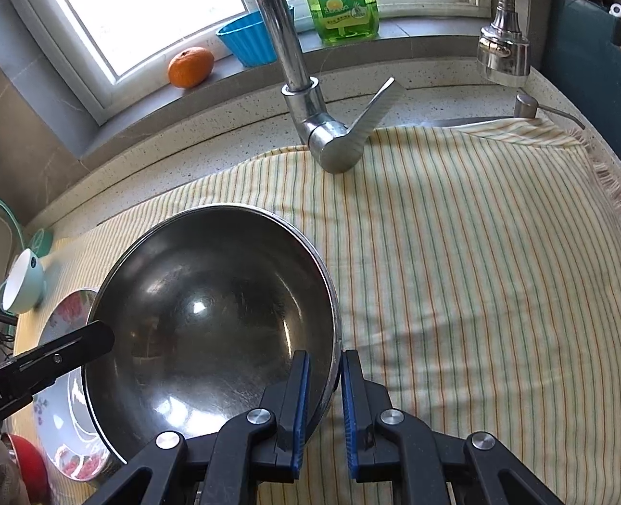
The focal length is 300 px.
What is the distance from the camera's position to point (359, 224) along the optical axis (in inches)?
9.44

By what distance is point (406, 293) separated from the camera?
0.201 meters

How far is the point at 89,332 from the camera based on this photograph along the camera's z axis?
124 millimetres

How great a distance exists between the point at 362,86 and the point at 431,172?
218 mm

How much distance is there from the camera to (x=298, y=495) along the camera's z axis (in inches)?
5.84

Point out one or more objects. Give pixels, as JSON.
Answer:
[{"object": "pale mug", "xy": [25, 279]}, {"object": "red bowl", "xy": [29, 468]}]

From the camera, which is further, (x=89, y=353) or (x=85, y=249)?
(x=85, y=249)

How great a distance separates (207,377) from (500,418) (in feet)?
0.613

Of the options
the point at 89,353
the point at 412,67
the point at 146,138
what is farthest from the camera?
the point at 146,138

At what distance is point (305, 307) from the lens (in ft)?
0.473

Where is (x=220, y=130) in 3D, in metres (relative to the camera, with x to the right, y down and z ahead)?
(-0.142, -0.194, 0.428)

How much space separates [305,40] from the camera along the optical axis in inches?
14.61

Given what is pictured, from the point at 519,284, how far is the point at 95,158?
0.647 meters

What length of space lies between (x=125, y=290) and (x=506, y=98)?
0.510 metres

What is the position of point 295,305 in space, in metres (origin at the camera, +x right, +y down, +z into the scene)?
(-0.008, 0.027, 0.149)

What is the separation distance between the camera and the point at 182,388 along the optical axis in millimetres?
147

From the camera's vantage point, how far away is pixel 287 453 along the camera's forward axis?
2.49 inches

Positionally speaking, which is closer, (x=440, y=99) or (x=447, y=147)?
(x=447, y=147)
